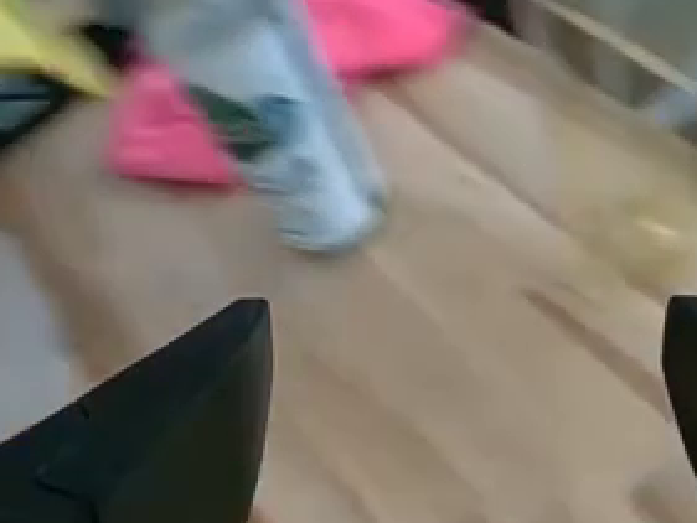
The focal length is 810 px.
The 3D distance between the spot at (611, 511) and the spot at (341, 6) comes to 41 cm.
Between the spot at (264, 53) and the spot at (207, 412), the more distant from the lens is the spot at (264, 53).
The distance between the lens and the spot at (611, 511) is 38 cm.
From the lens, the spot at (646, 268) is about 43 cm away.
The spot at (341, 6) has a depth from the camera of 61 cm.
A string stretched from the spot at (450, 83) to the spot at (264, 53) would measure 22 cm.
A string stretched from the spot at (207, 412) to the spot at (130, 350) would measure 46 cm.
